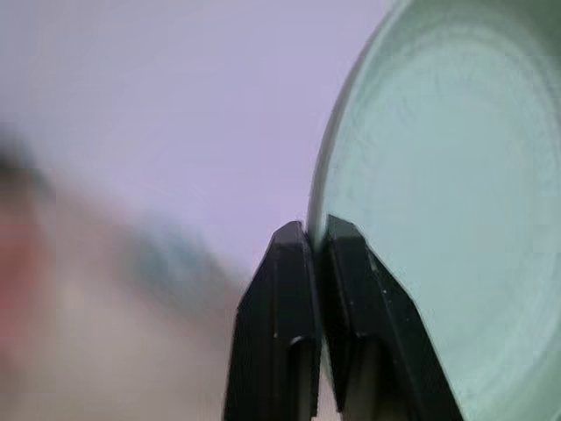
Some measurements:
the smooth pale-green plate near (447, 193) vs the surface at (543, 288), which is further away the surface at (543, 288)
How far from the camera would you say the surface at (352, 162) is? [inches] 4.3 in
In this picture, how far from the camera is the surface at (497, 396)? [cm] 14.9 cm
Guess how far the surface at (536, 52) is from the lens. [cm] 14.7 cm
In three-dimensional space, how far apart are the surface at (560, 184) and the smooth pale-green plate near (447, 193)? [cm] 7.8 cm
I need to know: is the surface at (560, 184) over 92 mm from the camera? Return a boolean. true
